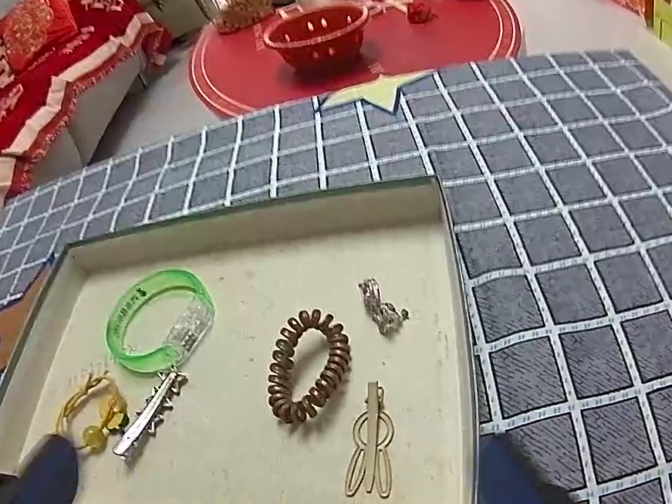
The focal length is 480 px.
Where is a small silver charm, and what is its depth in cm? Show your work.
Position in the image: (386, 315)
Opposite edges: (358, 286), (399, 327)
Span in pixels = sqrt((399 - 358)^2 + (327 - 286)^2) = 58 px
Real span ≈ 3.2 cm
Distance from the camera = focal length * real span / span in pixels = 480 * 3.2 / 58 = 26.5 cm
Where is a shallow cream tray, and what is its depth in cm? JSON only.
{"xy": [227, 478], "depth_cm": 22.8}
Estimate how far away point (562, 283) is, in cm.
22.8
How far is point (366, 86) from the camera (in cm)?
41.4
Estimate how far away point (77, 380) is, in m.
0.306
